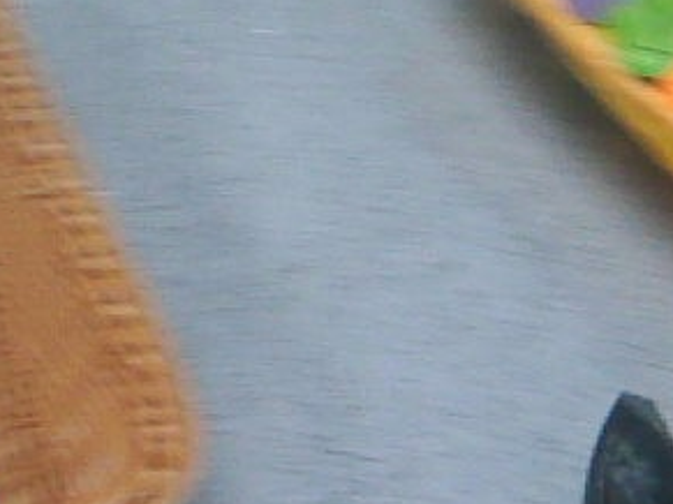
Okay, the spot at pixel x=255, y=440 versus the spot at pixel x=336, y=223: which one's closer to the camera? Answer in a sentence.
The spot at pixel x=255, y=440 sits closer.
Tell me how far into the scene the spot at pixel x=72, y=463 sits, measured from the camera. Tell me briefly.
Around 34.9 centimeters.
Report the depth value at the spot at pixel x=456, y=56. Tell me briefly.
Approximately 57.5 centimeters.
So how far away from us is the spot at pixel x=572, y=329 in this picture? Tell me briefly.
44.1 centimeters from the camera.
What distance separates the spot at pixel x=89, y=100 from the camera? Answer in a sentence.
It's roughly 53.3 centimeters from the lens.
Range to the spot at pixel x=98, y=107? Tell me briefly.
About 52.9 centimeters from the camera.
